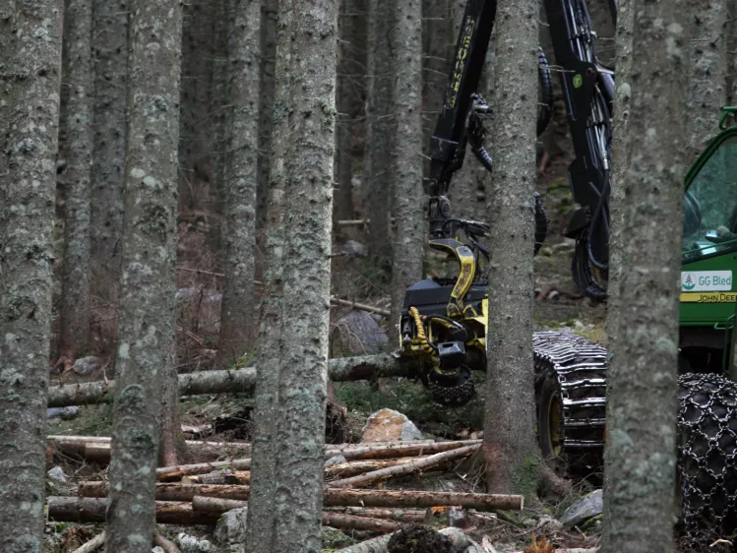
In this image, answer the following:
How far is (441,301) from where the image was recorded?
22653 mm

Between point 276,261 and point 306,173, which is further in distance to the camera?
point 276,261

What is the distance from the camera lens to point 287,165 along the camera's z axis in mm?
12213

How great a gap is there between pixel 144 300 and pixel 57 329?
20.9m

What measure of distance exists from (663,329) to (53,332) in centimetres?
2389

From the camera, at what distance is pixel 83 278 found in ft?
96.7

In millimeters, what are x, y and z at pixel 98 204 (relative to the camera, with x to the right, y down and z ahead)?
(-4179, -1121, 33110)

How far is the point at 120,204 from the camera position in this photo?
3342 cm

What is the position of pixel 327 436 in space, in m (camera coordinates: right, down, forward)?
(-0.40, 1.56, 20.80)

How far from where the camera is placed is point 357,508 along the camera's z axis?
1606 cm

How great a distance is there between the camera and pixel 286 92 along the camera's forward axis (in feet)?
41.8

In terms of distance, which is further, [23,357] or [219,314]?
[219,314]

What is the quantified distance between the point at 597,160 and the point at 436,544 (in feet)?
24.3

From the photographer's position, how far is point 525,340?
17.4 m

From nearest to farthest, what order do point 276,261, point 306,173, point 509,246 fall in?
point 306,173 < point 276,261 < point 509,246

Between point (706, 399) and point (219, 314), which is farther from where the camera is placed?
point (219, 314)

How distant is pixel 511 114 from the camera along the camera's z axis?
17355 millimetres

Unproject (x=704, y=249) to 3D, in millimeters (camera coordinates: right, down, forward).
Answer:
(2515, -203, 15990)

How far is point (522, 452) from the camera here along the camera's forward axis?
57.1ft

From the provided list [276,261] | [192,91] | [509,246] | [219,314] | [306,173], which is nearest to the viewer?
[306,173]

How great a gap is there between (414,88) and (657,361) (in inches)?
799

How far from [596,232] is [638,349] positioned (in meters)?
10.7

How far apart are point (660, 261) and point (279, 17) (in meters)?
4.68
